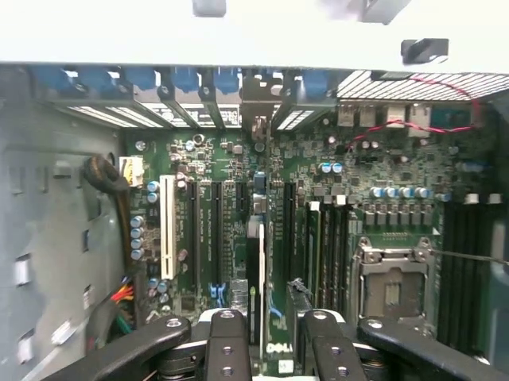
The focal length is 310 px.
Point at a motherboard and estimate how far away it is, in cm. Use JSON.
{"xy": [332, 205], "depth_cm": 26.3}
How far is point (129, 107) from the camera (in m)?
0.170
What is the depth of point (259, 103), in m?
0.155
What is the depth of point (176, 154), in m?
0.261
